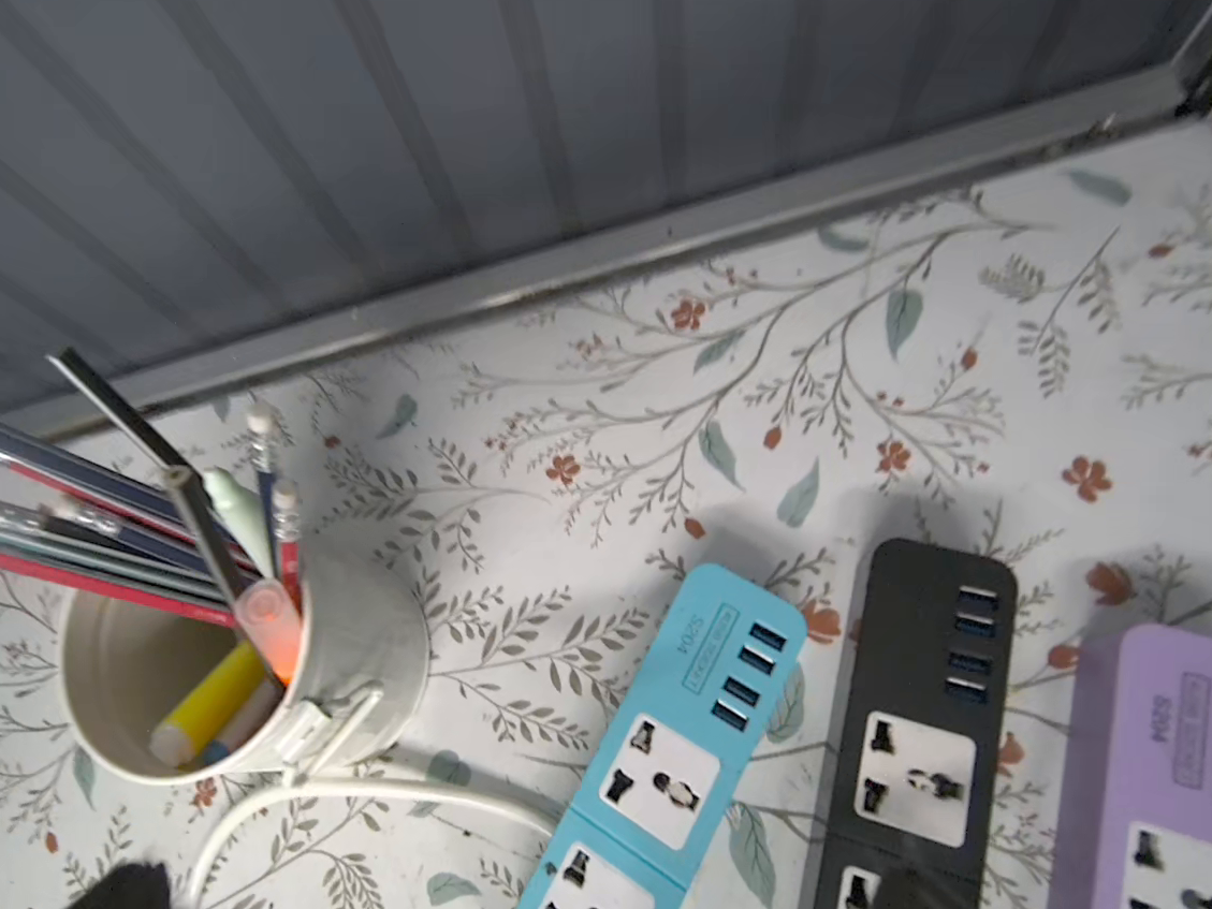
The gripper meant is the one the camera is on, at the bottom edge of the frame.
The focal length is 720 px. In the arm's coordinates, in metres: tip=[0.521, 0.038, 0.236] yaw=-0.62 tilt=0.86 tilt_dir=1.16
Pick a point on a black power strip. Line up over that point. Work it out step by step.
Black power strip: pixel (913, 757)
Going straight down, the gripper lands at: (643, 841)
Offset right in the image ≈ 0.093 m
Offset up in the image ≈ 0.027 m
Image right, in the arm's axes = (cos(yaw), sin(yaw)) = (cos(-0.62), sin(-0.62)) = (0.814, -0.581)
Image up, in the arm's axes = (-sin(yaw), cos(yaw)) = (0.581, 0.814)
Move = offset right · image right + offset up · image up = 0.093 · (0.814, -0.581) + 0.027 · (0.581, 0.814) = (0.091, -0.032) m
Target = tip + move = (0.521, 0.038) + (0.091, -0.032) = (0.612, 0.006) m
Distance to move = √(0.091² + (-0.032)²) = 0.096 m
Already lined up (within 0.02 m)? 0.096 ≥ 0.02, so no
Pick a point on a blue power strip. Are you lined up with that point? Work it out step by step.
Blue power strip: pixel (654, 800)
Going straight down, the gripper lands at: (643, 841)
Offset right in the image ≈ 0.004 m
Offset up in the image ≈ 0.013 m
Image right, in the arm's axes = (cos(yaw), sin(yaw)) = (cos(-0.62), sin(-0.62)) = (0.814, -0.581)
Image up, in the arm's axes = (-sin(yaw), cos(yaw)) = (0.581, 0.814)
Move = offset right · image right + offset up · image up = 0.004 · (0.814, -0.581) + 0.013 · (0.581, 0.814) = (0.011, 0.008) m
Target = tip + move = (0.521, 0.038) + (0.011, 0.008) = (0.532, 0.046) m
Distance to move = √(0.011² + 0.008²) = 0.014 m
Lined up (within 0.02 m)? 0.014 < 0.02, so yes
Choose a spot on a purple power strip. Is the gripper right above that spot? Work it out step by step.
Purple power strip: pixel (1187, 835)
Going straight down, the gripper lands at: (643, 841)
Offset right in the image ≈ 0.168 m
Offset up in the image ≈ 0.006 m
Image right, in the arm's axes = (cos(yaw), sin(yaw)) = (cos(-0.62), sin(-0.62)) = (0.814, -0.581)
Image up, in the arm's axes = (-sin(yaw), cos(yaw)) = (0.581, 0.814)
Move = offset right · image right + offset up · image up = 0.168 · (0.814, -0.581) + 0.006 · (0.581, 0.814) = (0.140, -0.093) m
Target = tip + move = (0.521, 0.038) + (0.140, -0.093) = (0.661, -0.055) m
Distance to move = √(0.140² + (-0.093)²) = 0.168 m
Lined up (within 0.02 m)? 0.168 ≥ 0.02, so no
